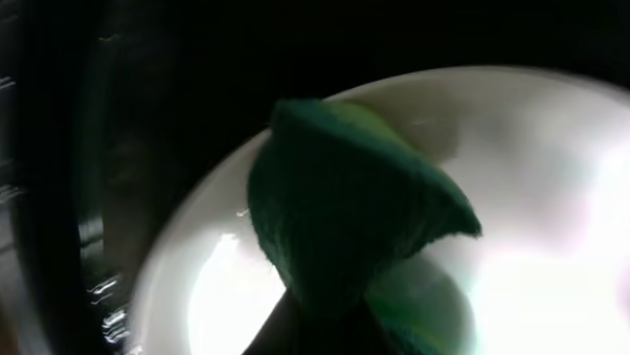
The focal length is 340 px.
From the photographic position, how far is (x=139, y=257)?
0.366ft

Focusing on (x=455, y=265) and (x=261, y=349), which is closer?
(x=261, y=349)

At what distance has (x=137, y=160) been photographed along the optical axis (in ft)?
0.335

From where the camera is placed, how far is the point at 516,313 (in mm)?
116

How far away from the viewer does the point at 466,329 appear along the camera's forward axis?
11.8 cm

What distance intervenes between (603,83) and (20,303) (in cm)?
19.6

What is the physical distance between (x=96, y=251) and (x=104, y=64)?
5.9 centimetres

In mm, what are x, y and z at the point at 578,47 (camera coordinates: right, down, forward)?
(73, -36, 92)

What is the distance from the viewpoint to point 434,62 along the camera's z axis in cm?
9.4

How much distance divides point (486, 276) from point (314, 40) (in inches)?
3.69

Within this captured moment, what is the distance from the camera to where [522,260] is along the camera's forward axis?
0.110 m

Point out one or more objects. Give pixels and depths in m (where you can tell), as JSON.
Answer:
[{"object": "white plate", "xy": [549, 200], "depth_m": 0.102}, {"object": "sponge", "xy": [345, 216]}]

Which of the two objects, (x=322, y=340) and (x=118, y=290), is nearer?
(x=322, y=340)

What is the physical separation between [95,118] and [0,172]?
3.6 cm

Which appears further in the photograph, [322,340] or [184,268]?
[184,268]

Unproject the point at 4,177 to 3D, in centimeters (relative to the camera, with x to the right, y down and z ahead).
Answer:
(-9.5, 0.0, 10.5)

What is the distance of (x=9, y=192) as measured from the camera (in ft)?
0.347

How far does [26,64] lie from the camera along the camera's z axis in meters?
0.096
